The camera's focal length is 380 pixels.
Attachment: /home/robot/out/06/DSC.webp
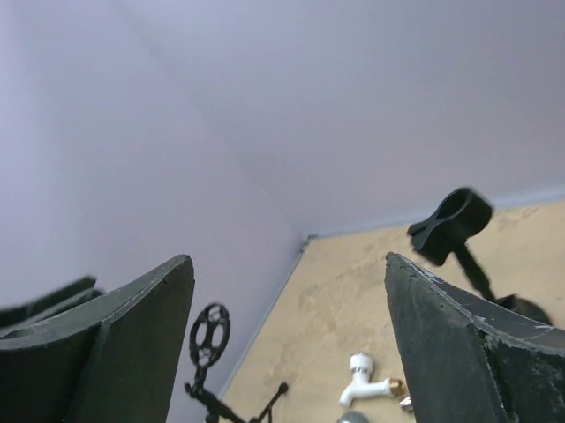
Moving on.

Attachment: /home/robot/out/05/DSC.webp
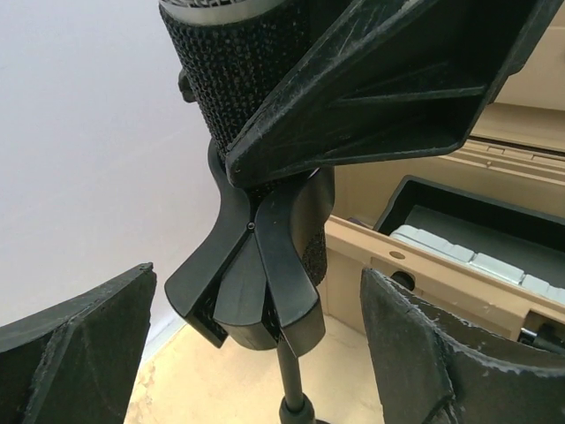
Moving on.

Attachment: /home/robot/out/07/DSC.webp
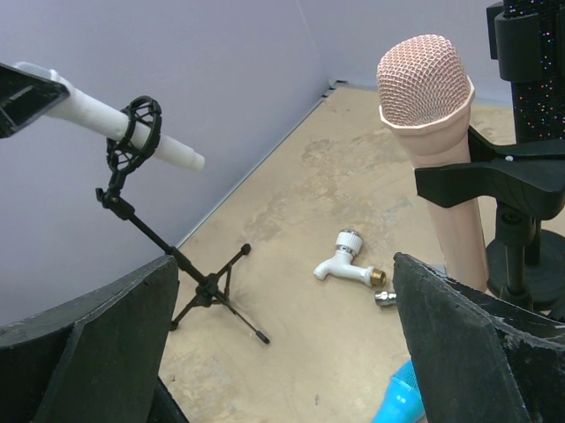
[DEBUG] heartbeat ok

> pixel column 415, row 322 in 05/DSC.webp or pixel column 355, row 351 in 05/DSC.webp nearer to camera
pixel column 415, row 322 in 05/DSC.webp
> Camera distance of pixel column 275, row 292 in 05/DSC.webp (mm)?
124mm
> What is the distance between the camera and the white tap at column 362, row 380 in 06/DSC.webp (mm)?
606mm
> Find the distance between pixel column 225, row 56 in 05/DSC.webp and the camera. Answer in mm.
114mm
